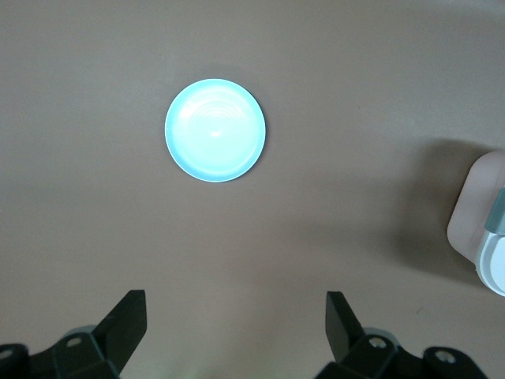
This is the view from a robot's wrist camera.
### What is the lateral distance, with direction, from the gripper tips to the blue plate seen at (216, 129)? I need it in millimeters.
62 mm to the left.

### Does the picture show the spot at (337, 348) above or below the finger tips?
Below.

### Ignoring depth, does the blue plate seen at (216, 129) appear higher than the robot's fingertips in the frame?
Yes.

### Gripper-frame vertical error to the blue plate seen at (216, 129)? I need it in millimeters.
143 mm up.

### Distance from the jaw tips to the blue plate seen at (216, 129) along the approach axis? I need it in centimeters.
41.6 cm.

